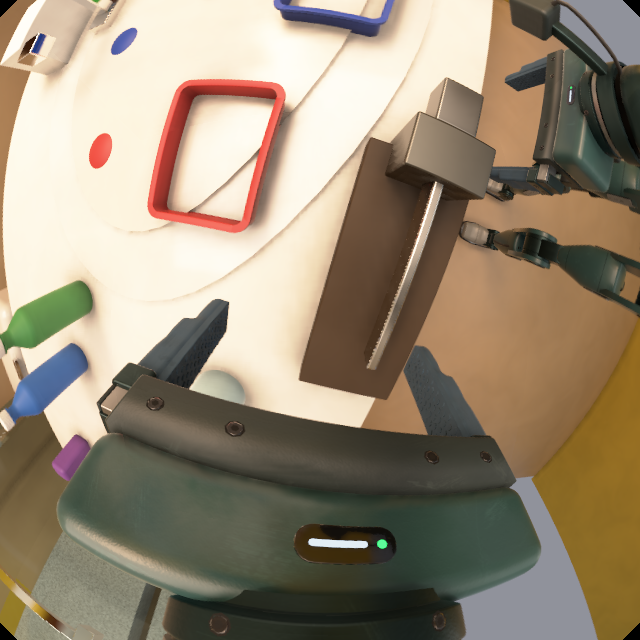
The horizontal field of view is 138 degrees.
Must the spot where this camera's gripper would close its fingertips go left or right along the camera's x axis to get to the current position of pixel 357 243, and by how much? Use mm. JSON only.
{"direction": "right", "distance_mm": 30}

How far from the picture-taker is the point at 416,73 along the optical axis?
0.168 meters

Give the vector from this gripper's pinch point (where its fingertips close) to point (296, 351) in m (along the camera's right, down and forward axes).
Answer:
(-0.027, 0.024, 0.137)

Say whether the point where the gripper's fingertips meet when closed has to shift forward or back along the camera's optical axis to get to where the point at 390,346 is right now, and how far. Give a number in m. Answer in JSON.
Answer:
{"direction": "forward", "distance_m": 0.097}

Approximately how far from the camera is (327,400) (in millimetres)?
316

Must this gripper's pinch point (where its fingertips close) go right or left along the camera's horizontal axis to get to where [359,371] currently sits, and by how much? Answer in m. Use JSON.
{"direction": "right", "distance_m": 0.039}

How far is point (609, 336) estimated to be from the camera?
118.4 centimetres

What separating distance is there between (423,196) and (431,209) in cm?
1.6

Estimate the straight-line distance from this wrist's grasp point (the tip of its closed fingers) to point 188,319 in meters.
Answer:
0.074

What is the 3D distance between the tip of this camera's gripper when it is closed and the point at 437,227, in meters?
0.144

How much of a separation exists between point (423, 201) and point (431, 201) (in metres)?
0.010

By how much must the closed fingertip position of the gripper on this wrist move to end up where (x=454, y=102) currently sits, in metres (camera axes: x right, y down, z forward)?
(0.089, -0.157, -0.033)

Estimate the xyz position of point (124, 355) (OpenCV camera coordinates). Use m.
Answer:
(-0.280, 0.051, 0.307)

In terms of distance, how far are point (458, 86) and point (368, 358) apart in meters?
0.219

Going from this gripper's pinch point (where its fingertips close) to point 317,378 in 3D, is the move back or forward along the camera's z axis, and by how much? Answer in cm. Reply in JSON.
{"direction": "forward", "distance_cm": 11.4}

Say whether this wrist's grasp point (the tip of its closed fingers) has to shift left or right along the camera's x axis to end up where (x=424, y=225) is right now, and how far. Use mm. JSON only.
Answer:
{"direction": "right", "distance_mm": 69}

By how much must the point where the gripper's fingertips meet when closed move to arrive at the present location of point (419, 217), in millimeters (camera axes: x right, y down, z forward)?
(68, -81, 12)

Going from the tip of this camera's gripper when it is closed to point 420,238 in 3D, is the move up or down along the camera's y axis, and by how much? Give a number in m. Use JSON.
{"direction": "up", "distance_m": 0.065}

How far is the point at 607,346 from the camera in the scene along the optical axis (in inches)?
47.94

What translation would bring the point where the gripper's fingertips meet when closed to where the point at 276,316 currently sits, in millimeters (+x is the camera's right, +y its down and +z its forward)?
(-46, -14, 122)
